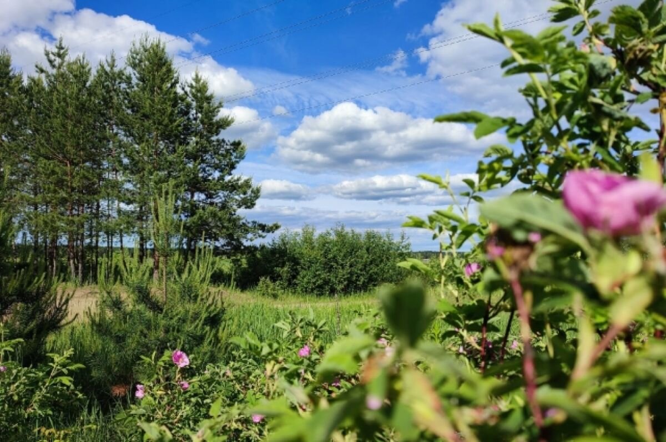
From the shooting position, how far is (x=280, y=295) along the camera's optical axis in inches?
628

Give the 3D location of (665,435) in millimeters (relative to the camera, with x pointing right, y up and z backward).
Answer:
(243, -157, -348)

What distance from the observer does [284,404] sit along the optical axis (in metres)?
0.53

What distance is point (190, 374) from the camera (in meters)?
3.64

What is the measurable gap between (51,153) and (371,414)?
65.4 feet

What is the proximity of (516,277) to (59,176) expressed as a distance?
19.5 metres

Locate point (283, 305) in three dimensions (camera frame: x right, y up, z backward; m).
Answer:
(-1.24, -2.11, -11.92)

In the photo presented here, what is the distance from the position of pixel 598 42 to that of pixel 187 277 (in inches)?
166

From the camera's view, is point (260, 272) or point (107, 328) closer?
point (107, 328)

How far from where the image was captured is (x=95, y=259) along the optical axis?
20828 mm

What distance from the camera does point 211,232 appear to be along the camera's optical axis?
660 inches

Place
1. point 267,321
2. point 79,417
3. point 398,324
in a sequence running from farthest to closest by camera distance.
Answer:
point 267,321 > point 79,417 > point 398,324

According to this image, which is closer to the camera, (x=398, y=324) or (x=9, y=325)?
(x=398, y=324)

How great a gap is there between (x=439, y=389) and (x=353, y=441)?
33 cm

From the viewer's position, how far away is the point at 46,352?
4.63 m

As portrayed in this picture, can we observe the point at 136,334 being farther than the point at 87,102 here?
No

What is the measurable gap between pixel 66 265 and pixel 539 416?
73.8 ft

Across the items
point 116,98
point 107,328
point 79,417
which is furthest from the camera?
point 116,98

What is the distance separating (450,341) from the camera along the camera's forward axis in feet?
8.14

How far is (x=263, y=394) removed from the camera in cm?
152

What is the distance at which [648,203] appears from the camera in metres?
0.29

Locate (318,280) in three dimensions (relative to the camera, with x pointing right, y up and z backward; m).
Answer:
(-0.51, -2.06, -16.41)

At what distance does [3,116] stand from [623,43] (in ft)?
77.9
